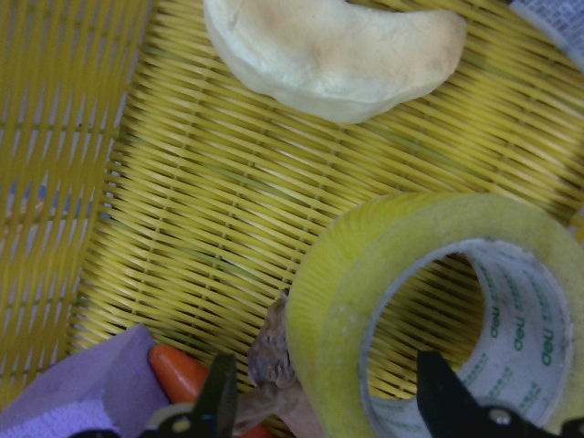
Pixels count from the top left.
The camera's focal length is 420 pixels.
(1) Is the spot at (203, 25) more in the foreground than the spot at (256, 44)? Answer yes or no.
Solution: No
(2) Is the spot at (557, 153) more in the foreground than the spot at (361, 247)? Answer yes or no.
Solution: No
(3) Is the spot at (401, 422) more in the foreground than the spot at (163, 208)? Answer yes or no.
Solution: Yes
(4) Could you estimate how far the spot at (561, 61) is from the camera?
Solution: 17.6 cm
